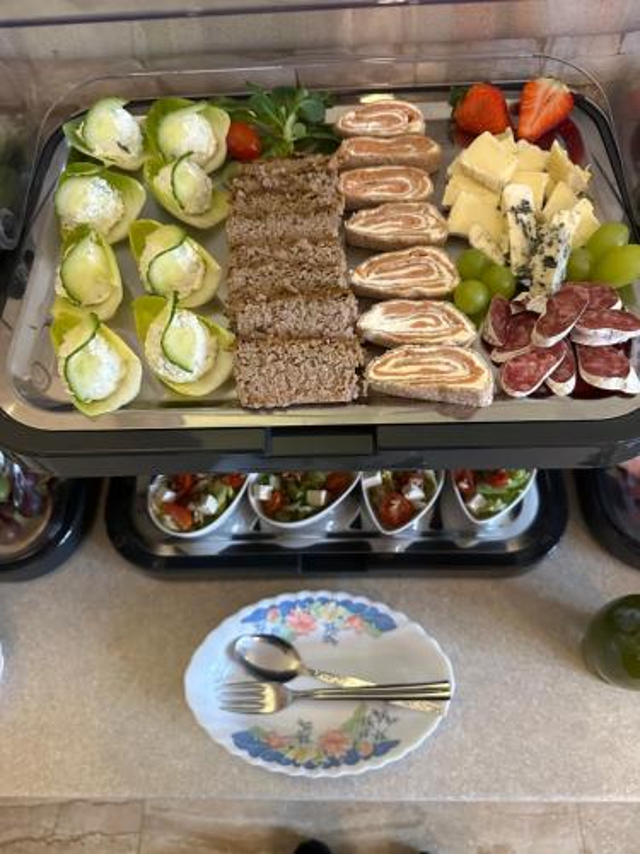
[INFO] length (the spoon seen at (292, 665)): 177 mm
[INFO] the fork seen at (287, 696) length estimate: 184 mm
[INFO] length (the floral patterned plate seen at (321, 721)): 211 mm
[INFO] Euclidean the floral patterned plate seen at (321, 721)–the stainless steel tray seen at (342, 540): 152 mm
